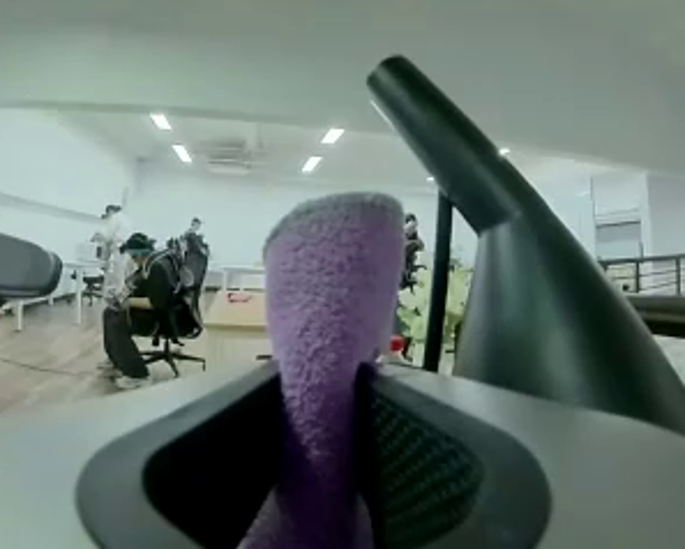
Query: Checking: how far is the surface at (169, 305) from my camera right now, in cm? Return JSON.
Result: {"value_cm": 246.0}
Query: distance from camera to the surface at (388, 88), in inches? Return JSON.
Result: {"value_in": 8.9}
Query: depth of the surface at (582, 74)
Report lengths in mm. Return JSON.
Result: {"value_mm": 2960}
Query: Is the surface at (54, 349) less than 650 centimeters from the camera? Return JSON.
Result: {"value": true}
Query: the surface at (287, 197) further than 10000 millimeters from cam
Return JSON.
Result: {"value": false}
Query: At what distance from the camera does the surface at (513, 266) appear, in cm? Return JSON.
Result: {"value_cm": 16.9}
